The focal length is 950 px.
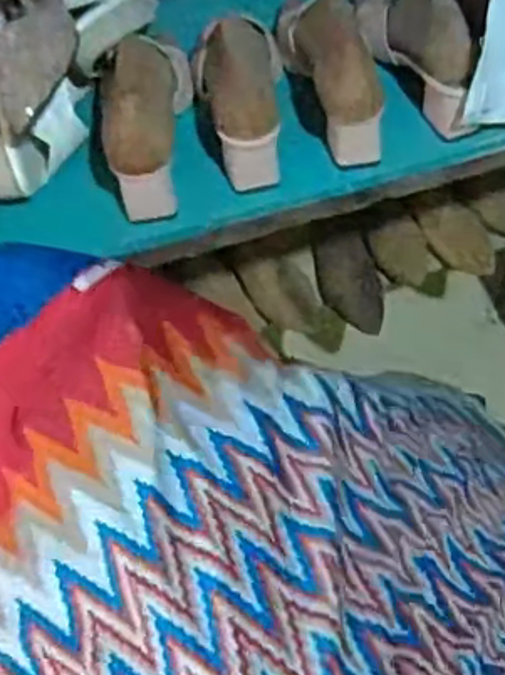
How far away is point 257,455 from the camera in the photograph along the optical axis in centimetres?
67.7

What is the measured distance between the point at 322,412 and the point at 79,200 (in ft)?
0.998

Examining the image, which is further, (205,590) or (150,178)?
(150,178)

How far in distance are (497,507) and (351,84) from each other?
0.377 meters

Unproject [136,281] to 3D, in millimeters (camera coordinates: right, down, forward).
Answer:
(-98, -49, 826)

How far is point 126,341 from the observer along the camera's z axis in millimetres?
750

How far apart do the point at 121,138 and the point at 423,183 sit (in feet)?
1.014

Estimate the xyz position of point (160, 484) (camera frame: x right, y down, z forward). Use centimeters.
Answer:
(-6.1, 9.8, 65.6)

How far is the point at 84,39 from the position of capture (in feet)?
2.750

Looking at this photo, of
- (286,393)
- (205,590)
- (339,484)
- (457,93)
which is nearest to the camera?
(205,590)

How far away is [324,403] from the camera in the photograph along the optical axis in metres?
0.734

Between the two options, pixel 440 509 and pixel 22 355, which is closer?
pixel 440 509

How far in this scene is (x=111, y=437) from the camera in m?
0.693

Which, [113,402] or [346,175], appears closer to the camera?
[113,402]

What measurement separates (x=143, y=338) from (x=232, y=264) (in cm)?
53.3

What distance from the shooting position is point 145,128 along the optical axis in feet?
2.550

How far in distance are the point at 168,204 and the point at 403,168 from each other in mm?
229

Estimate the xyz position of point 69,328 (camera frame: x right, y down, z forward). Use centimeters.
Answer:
(-14.4, -0.8, 77.3)

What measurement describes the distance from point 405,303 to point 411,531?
2.909ft

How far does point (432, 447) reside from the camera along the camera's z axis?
0.773 metres

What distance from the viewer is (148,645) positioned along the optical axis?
22.84 inches

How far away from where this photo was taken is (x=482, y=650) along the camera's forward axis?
1.904 feet

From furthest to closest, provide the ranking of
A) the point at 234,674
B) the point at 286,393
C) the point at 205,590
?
the point at 286,393
the point at 205,590
the point at 234,674
